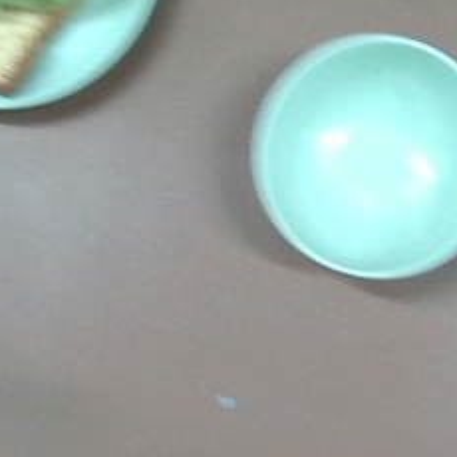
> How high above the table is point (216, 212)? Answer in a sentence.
It's 0.0 inches up.
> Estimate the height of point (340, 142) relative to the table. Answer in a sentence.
It's 0.6 inches up.
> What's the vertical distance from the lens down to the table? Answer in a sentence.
It's 19.1 inches up.
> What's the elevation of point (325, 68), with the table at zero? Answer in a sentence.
It's 1.7 inches up.
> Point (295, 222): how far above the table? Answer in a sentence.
It's 1.5 inches up.
